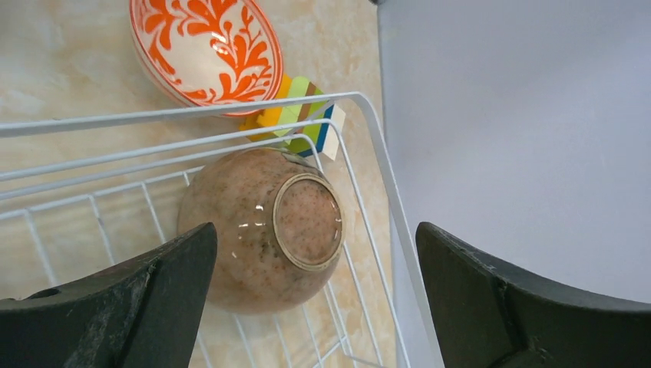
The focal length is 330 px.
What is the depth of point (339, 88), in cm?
42.4
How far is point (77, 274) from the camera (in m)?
0.202
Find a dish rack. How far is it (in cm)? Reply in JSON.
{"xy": [21, 208], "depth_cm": 18.8}
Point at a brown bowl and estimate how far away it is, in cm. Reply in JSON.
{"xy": [261, 193], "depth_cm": 20.7}
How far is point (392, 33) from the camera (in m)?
0.534
